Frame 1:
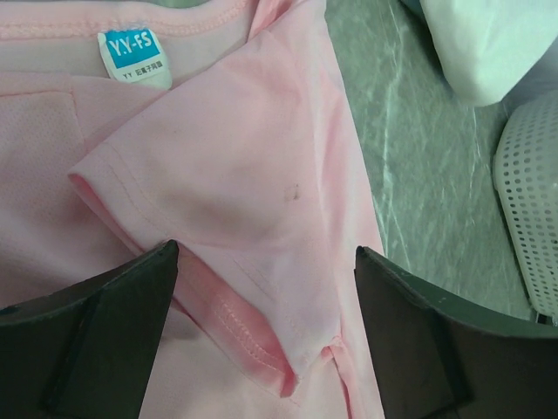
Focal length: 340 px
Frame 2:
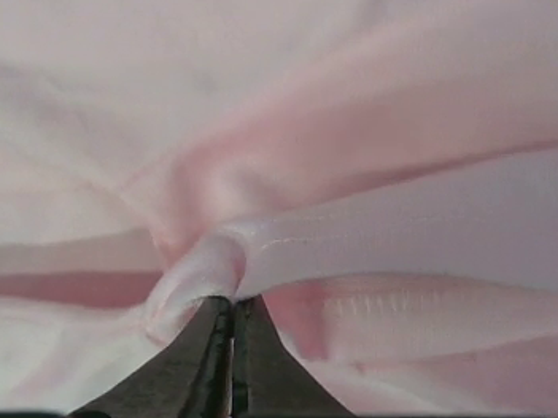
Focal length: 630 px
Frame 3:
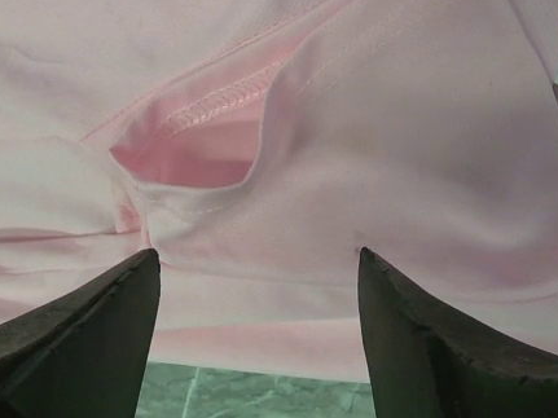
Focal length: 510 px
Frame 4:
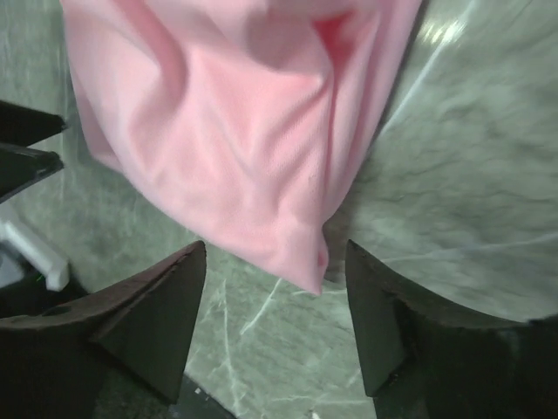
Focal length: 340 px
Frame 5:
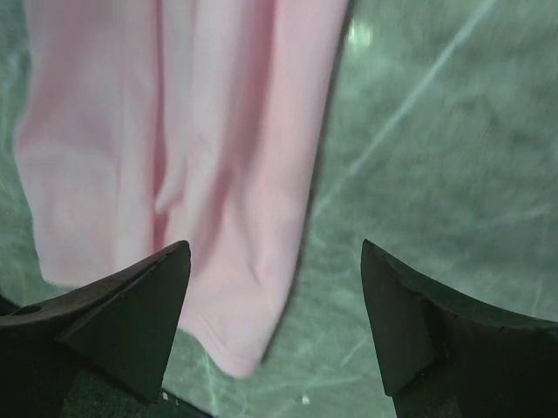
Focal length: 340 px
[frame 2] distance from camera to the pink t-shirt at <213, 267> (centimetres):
18.7
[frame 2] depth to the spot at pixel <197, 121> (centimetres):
19.9
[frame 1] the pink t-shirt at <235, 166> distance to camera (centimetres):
16.7
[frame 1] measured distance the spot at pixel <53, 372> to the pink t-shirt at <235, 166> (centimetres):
11.5
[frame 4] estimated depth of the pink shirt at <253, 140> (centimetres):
17.1
